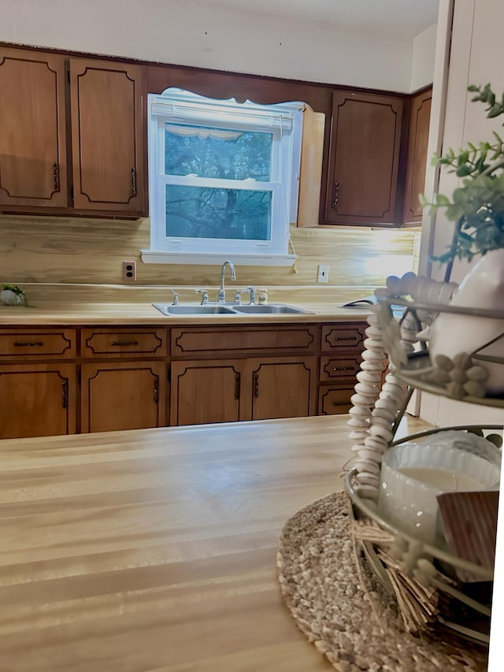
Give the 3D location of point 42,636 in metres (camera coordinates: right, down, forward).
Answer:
(-0.20, 0.29, 0.51)

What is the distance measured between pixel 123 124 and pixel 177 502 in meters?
2.47

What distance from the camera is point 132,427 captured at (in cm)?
273

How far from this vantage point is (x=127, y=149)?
281 centimetres

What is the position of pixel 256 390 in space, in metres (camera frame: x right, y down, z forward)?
(0.02, 0.29, 2.91)

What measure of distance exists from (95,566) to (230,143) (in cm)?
322

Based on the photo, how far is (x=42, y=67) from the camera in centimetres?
267

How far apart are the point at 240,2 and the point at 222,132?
28.4 inches

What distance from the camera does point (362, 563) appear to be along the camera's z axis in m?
0.59

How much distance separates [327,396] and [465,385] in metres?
2.66

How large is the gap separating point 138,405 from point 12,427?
1.96 feet

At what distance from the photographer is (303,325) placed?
2.94 m

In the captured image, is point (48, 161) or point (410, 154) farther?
point (410, 154)

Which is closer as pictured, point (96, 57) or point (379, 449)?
point (379, 449)

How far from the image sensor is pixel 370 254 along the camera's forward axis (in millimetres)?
3723

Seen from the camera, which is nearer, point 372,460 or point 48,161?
point 372,460

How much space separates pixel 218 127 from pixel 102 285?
125 cm

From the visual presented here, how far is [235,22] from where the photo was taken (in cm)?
306

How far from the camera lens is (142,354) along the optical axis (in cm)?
270

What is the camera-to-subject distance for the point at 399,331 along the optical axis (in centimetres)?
48

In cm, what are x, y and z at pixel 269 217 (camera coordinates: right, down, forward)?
(12, -79, 360)

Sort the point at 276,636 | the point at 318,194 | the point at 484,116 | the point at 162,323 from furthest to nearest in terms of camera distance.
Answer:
the point at 318,194, the point at 162,323, the point at 484,116, the point at 276,636

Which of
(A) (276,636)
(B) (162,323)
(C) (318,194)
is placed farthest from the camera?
(C) (318,194)
